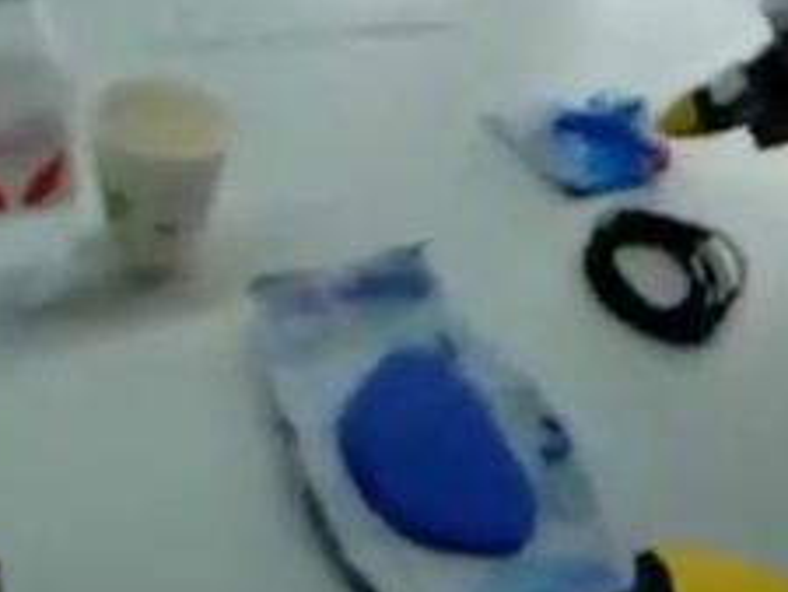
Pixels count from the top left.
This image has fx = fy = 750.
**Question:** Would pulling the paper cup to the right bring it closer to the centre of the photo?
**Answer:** yes

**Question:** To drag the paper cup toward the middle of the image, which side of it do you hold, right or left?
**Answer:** right

